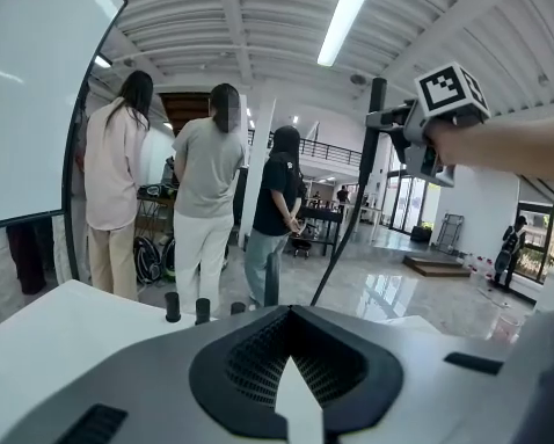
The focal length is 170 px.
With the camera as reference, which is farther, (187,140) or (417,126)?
(187,140)

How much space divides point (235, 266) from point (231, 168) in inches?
58.16

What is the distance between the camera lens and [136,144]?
0.716 m

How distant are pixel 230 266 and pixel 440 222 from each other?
540.6cm

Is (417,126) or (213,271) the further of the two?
(213,271)

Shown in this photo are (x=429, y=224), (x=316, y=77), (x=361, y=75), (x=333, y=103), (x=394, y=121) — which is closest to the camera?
(x=394, y=121)

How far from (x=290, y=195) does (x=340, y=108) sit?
2367 millimetres

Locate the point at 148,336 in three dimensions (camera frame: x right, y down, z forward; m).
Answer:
(-0.350, 0.307, 0.364)

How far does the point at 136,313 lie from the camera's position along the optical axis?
0.420 metres

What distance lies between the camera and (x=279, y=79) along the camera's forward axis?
2.376 meters

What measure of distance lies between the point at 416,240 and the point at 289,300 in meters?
4.730

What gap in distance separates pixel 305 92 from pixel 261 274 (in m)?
2.830

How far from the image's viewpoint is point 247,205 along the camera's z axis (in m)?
2.733

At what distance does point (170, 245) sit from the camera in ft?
5.285

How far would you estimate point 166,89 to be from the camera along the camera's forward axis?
97.13 inches

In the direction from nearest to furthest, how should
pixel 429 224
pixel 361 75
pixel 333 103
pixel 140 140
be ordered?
pixel 140 140
pixel 361 75
pixel 333 103
pixel 429 224

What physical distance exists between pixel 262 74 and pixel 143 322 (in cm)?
325.5

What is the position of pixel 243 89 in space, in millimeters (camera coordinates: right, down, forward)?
(-558, -2151, 2442)

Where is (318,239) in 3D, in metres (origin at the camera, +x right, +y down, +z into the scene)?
(0.661, 0.280, 2.747)

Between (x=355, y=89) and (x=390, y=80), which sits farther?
(x=355, y=89)

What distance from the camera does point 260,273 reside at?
1249 millimetres

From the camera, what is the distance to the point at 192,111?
10.345 feet

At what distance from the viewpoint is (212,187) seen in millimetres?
892
